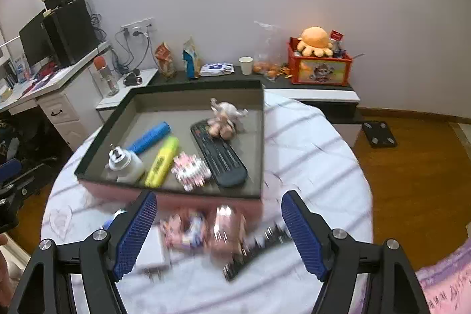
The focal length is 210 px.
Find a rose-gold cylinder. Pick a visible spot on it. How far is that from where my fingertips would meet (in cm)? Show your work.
Where the fingertips would meet: at (219, 197), depth ≈ 12.9 cm
Rose-gold cylinder: at (226, 222), depth ≈ 20.9 cm
Forward = object depth − fingertip depth = 20.9 − 12.9 = 8.0 cm
Right of the fingertips ≈ 0.8 cm
Down from the fingertips ≈ 5.2 cm
Total distance = √(forward² + right² + down²) = √(8.0² + 0.8² + 5.2²) = 9.6 cm
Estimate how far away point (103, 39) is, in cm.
113.3
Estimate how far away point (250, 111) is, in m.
0.385
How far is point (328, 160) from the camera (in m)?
0.281
